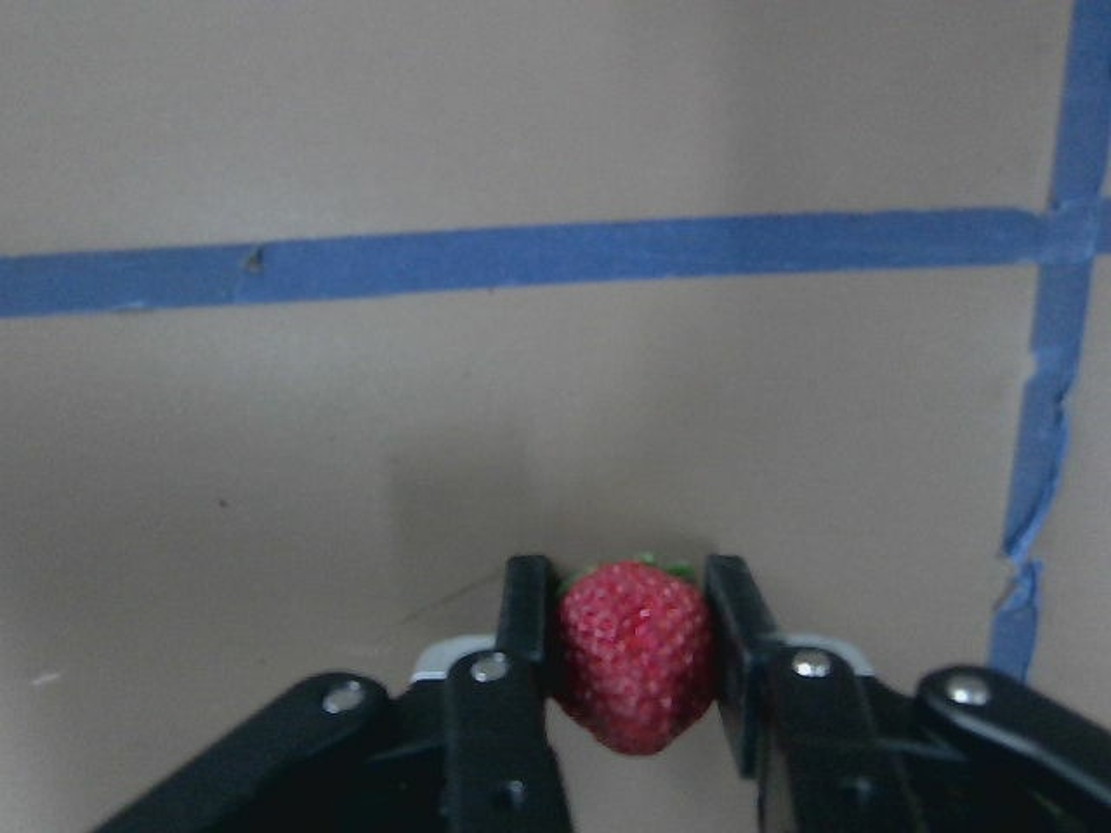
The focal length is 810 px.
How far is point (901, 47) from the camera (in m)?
0.130
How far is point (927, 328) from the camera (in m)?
0.144
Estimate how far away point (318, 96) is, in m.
0.126
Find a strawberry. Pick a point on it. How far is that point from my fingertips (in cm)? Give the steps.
Where the fingertips would meet: pixel (628, 610), depth ≈ 15.9 cm
Strawberry: pixel (637, 681), depth ≈ 13.1 cm
Ahead = object depth − fingertip depth = 13.1 − 15.9 = -2.8 cm
Right of the fingertips ≈ 0.0 cm
Down from the fingertips ≈ 0.4 cm
Total distance = √(ahead² + right² + down²) = √((-2.8)² + 0.0² + 0.4²) = 2.8 cm
